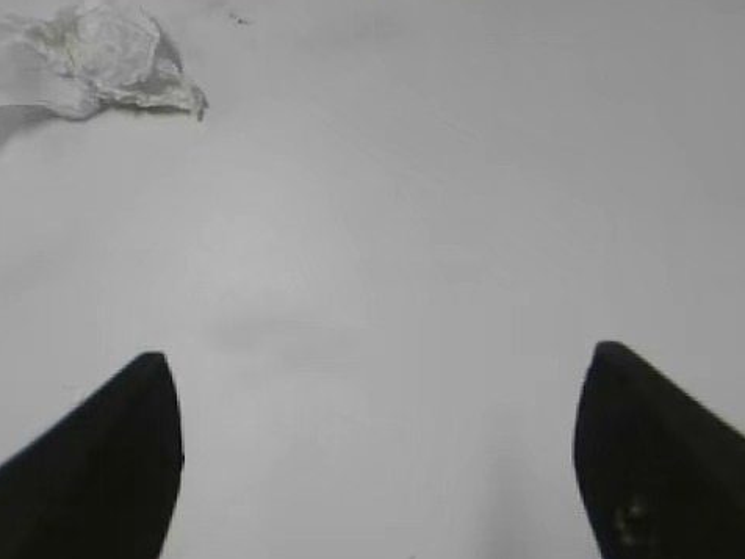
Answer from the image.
required lateral move for the frayed wad at (88, 54):
left
TCP to the frayed wad at (88, 54) along tool axis:
26.7 centimeters
